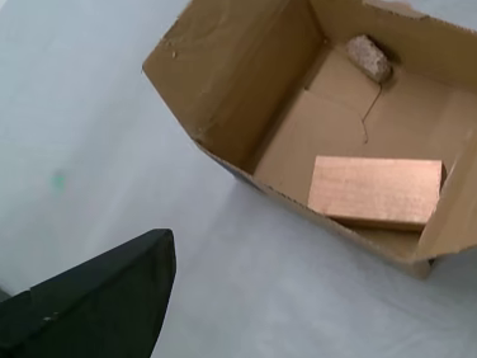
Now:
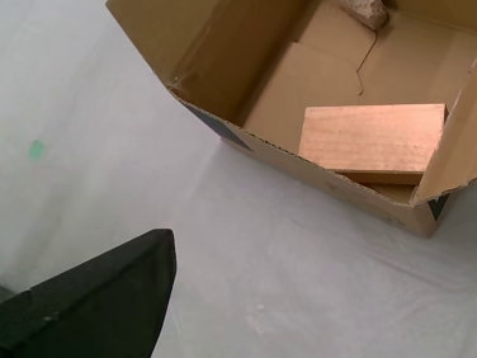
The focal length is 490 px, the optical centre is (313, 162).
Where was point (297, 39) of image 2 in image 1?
[307, 87]
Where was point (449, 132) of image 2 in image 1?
[445, 198]
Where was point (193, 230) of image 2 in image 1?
[206, 261]
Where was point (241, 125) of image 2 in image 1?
[254, 170]
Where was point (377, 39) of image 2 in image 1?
[381, 91]
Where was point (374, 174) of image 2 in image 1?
[377, 222]
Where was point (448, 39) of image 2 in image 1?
[446, 96]
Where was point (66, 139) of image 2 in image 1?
[88, 169]
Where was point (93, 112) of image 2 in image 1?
[114, 145]
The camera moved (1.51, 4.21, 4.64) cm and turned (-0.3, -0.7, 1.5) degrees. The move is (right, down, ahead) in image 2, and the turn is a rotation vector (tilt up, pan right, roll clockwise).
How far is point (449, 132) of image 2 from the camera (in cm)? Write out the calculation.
Same point in image 1: (445, 198)
Lens distortion: small
Without the rotation = (445, 198) rotated by (0.3, 0.7, -1.5) degrees = (452, 192)
Parallax in y = 192 − 132 = 60 px
Pixels from centre = 192 − 162 = 30 px
Depth = (focal length × move down − pixels from centre × move ahead) / parallax = (490 × 4.21 − 30 × 4.64) / 60 = (2062.9 − 139.2) / 60 = 1923.7 / 60 = 32.1 cm
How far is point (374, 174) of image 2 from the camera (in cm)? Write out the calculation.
Same point in image 1: (377, 222)
Lens distortion: small
Without the rotation = (377, 222) rotated by (0.3, 0.7, -1.5) degrees = (385, 218)
Parallax in y = 218 − 174 = 44 px
Pixels from centre = 218 − 162 = 56 px
Depth = (focal length × move down − pixels from centre × move ahead) / parallax = (490 × 4.21 − 56 × 4.64) / 44 = (2062.9 − 259.84) / 44 = 1803.06 / 44 = 41.0 cm
